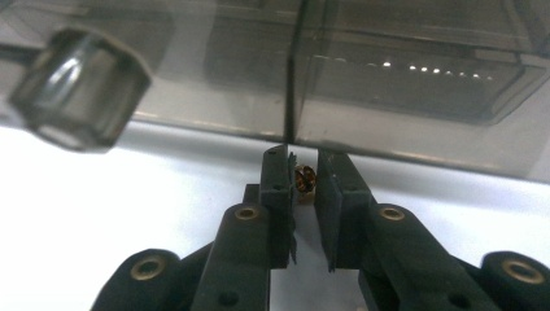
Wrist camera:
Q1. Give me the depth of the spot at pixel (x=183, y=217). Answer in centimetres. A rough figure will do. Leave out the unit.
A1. 11

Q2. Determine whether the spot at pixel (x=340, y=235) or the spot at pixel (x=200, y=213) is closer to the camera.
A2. spot at pixel (x=340, y=235)

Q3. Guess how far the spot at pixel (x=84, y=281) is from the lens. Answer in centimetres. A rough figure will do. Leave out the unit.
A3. 10

